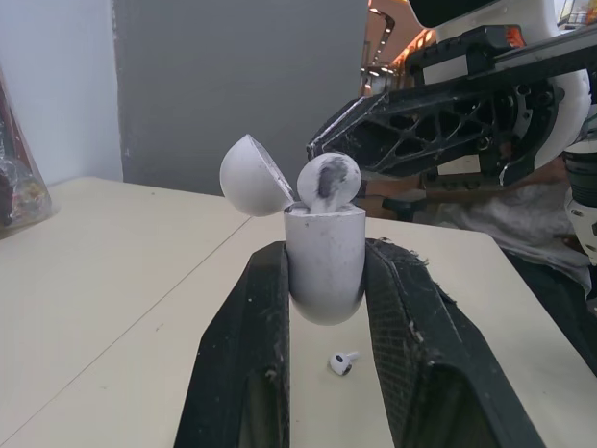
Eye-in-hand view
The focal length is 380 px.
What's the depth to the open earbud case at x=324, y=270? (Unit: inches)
3.4
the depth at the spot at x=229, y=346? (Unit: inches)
2.5
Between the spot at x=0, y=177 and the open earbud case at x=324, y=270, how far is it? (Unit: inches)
24.1
